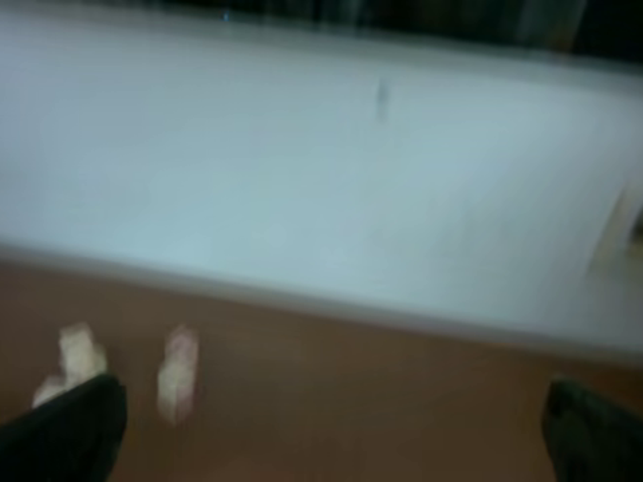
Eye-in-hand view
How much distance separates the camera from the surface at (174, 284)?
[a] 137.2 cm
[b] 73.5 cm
b
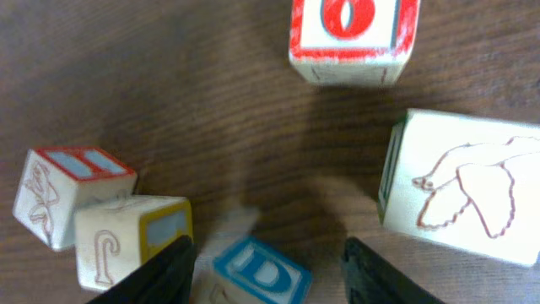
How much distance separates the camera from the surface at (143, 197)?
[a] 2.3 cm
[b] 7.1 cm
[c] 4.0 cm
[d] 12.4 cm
d
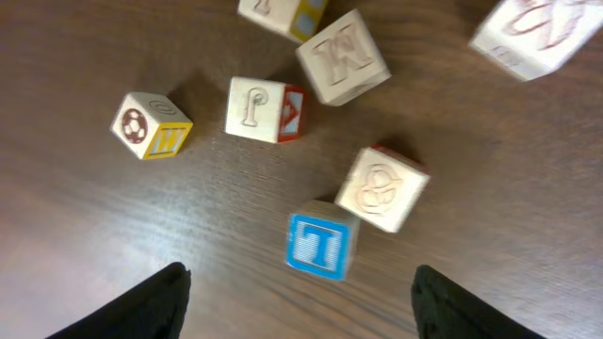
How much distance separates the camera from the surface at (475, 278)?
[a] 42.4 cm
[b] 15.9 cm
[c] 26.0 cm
b
